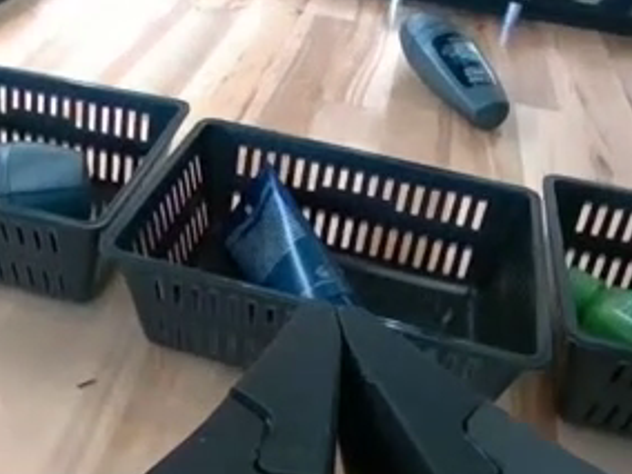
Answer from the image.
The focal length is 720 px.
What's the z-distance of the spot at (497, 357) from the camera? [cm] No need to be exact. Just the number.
24

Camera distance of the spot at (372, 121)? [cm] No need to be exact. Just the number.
49

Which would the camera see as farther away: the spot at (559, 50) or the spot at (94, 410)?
spot at (559, 50)

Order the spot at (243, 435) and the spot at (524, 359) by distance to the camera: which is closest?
spot at (243, 435)

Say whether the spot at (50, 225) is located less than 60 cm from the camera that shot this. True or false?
True.

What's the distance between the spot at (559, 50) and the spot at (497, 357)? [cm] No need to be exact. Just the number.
49

